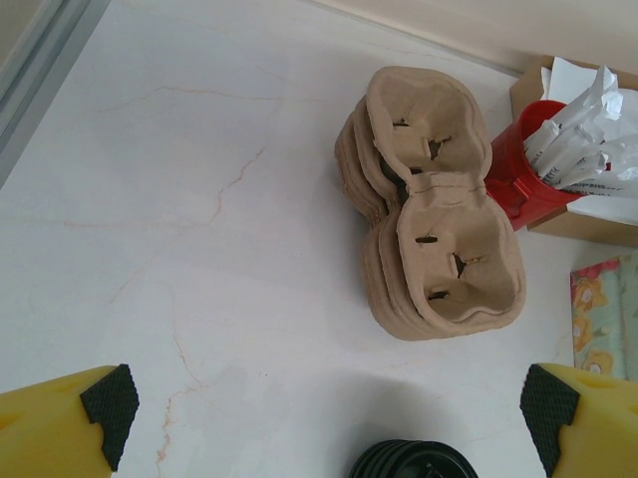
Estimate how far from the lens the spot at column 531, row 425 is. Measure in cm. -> 9.0 cm
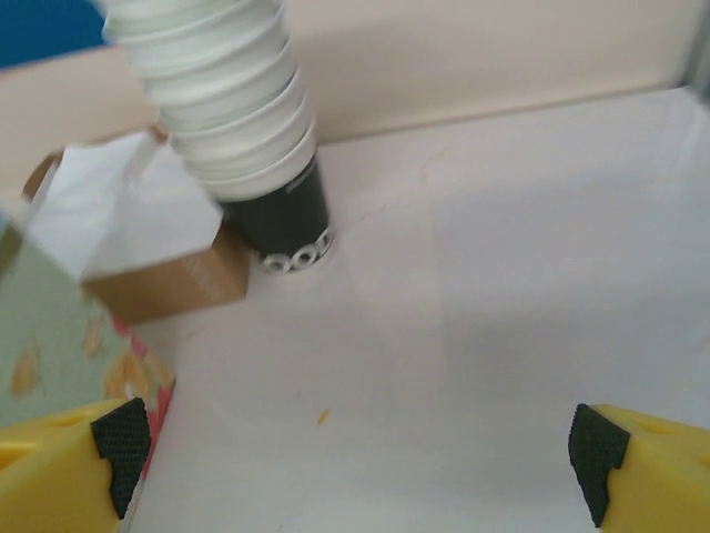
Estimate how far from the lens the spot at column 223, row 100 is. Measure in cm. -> 22.0 cm
